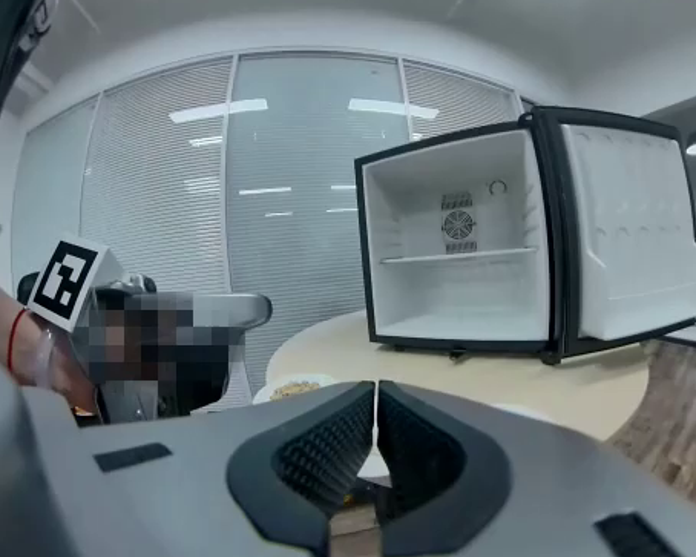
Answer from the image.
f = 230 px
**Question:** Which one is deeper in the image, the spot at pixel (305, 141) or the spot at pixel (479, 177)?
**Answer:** spot at pixel (305, 141)

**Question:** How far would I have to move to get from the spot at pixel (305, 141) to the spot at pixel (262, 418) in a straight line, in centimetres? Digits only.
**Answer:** 143.1

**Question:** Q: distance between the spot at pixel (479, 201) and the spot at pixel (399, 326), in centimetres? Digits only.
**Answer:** 41.4

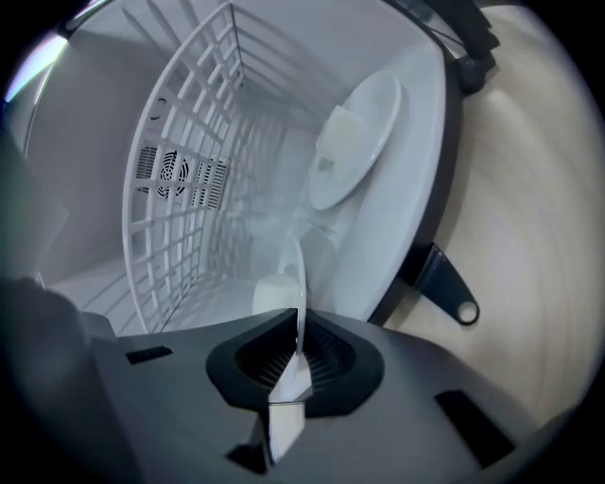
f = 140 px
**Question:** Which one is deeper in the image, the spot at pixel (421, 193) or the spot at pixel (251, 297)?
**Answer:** spot at pixel (251, 297)

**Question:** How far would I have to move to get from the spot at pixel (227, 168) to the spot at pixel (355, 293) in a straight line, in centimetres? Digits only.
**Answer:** 26.1

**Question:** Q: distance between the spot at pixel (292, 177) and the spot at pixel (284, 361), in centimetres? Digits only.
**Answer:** 25.3

